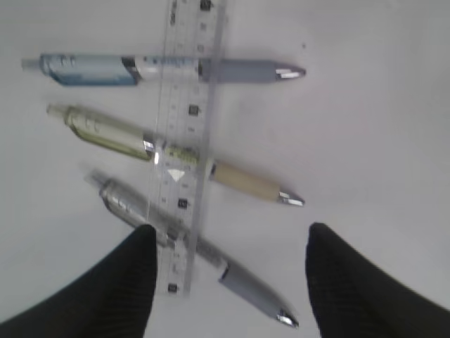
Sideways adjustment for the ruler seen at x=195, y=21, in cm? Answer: 1.9 to the left
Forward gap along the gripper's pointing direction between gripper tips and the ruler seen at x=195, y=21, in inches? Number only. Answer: 3.8
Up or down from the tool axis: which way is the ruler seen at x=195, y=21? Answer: up
